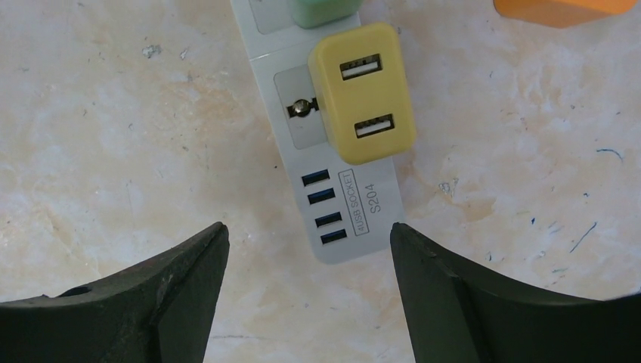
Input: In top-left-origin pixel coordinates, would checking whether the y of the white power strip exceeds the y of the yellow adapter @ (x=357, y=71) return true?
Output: Yes.
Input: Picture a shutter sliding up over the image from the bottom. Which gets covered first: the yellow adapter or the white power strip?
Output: The white power strip.
